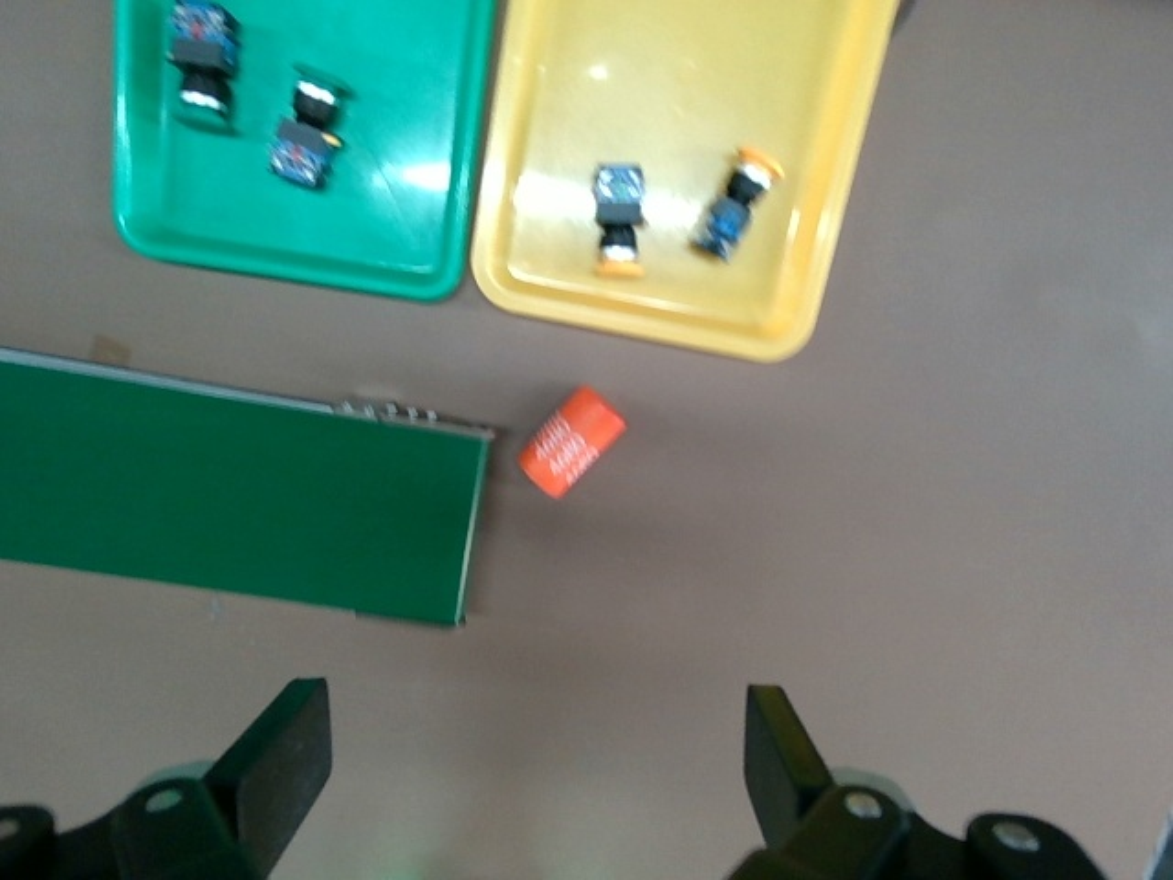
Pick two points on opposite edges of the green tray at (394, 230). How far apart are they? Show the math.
Actual size ~ 25.7 cm
Opposite edges: (114, 145), (477, 150)
Size in the image = sqrt((477 - 114)**2 + (150 - 145)**2) = 363 px
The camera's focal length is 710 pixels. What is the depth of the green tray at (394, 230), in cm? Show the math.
Depth = focal length * actual size / size in the image = 710 * 25.7 / 363 = 50.3 cm
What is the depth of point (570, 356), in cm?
57.2
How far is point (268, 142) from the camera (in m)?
0.52
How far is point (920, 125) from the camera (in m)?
0.54
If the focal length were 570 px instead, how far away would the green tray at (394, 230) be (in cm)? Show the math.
Depth = focal length * actual size / size in the image = 570 * 25.7 / 363 = 40.4 cm
